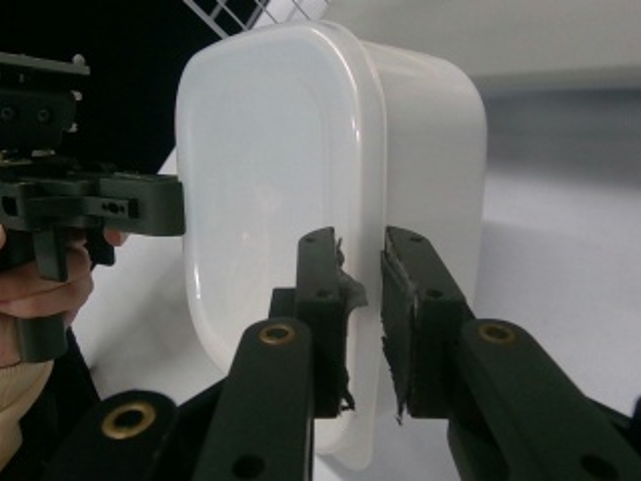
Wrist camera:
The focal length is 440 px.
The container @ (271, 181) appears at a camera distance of 15 centimetres.
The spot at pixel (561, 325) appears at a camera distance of 16 centimetres.
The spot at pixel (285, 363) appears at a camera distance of 6 centimetres.
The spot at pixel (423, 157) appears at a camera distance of 11 centimetres.
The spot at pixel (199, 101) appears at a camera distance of 18 centimetres.
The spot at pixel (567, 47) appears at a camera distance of 19 centimetres.
